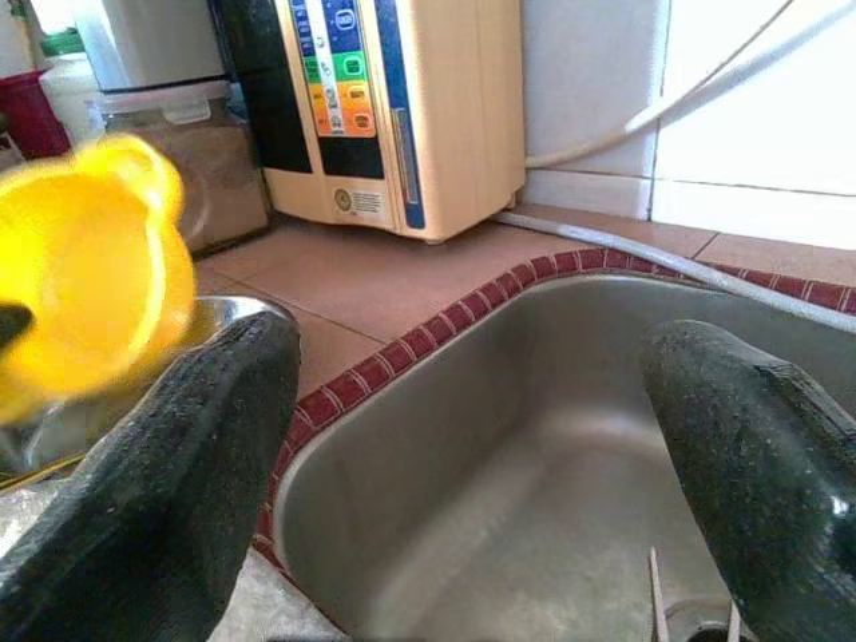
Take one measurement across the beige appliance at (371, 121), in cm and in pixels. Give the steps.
Physical size ≈ 24.3 cm
Edge pixels: (250, 121), (522, 121)
Apparent size = 522 - 250 = 272 px
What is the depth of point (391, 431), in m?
0.314
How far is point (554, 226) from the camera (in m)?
0.433
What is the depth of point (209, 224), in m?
0.474
